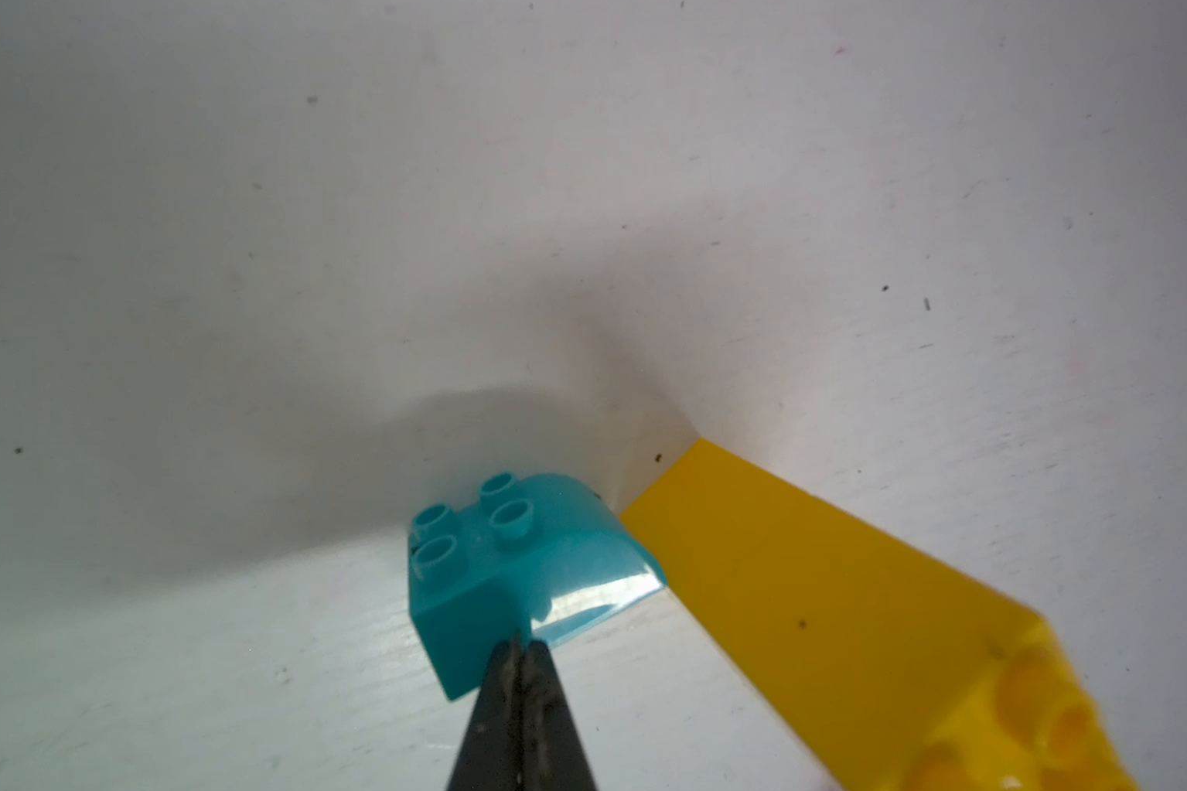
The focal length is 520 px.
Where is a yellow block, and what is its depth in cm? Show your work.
Location: (916, 674)
Opposite edges: (797, 733), (975, 581)
Apparent size = sqrt((975 - 797)^2 + (733 - 581)^2) = 234 px
True size: about 3.2 cm
Depth = focal length * true size / apparent size = 520 * 3.2 / 234 = 7.1 cm
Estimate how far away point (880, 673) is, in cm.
7.2
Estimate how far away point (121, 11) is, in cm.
9.6
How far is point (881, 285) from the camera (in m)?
0.139
